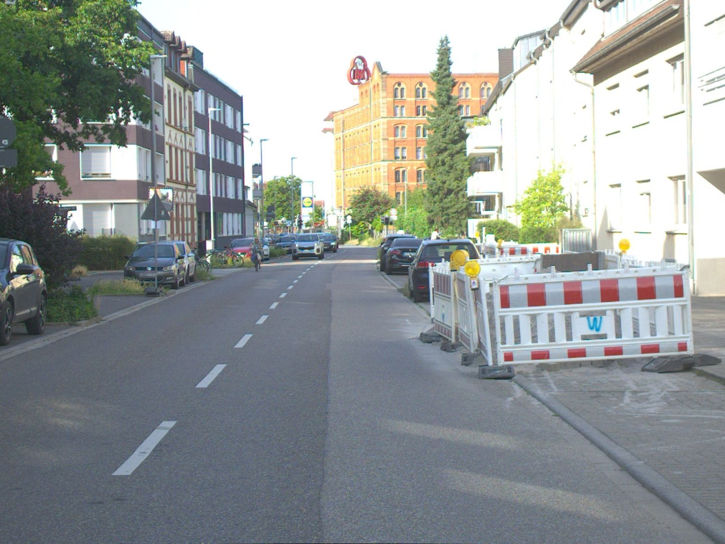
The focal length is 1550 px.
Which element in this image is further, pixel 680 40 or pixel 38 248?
pixel 680 40

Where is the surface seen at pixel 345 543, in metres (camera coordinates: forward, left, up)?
(7.90, 0.09, -1.37)

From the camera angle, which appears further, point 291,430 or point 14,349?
point 14,349

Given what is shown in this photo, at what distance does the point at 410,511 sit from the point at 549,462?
2.26 metres

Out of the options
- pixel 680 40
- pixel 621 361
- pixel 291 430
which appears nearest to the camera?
pixel 291 430

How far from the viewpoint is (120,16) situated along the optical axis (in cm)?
6113

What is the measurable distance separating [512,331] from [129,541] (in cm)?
1320

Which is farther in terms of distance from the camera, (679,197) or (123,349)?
(679,197)

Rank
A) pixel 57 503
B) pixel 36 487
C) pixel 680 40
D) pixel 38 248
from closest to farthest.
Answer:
pixel 57 503
pixel 36 487
pixel 38 248
pixel 680 40

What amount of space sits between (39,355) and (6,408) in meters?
6.54

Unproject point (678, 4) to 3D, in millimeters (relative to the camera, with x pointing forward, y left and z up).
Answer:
(35464, -7196, 6048)

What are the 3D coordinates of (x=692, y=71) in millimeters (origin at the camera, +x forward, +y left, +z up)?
(36820, -7799, 4707)

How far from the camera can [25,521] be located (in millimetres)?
8597

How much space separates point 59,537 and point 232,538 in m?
0.92

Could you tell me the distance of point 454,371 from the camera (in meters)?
17.9

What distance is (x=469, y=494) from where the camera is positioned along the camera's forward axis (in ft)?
31.0

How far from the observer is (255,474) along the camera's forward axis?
402 inches

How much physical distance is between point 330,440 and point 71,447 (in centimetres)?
195

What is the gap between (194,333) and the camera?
24882 millimetres

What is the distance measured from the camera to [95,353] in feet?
69.4

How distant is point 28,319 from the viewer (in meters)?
23.6

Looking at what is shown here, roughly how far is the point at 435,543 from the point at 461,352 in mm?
12947

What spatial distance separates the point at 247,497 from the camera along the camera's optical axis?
9266 mm
